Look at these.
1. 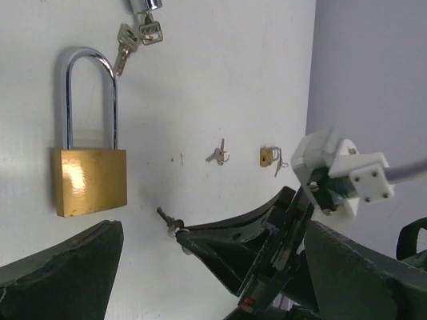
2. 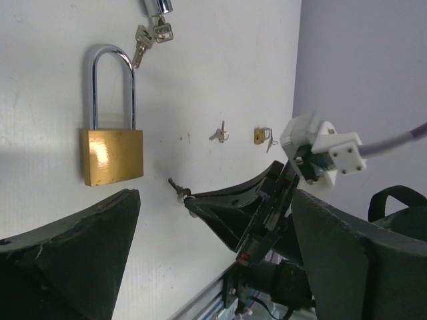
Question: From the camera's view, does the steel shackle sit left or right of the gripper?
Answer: left

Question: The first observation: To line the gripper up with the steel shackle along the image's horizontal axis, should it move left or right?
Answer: left

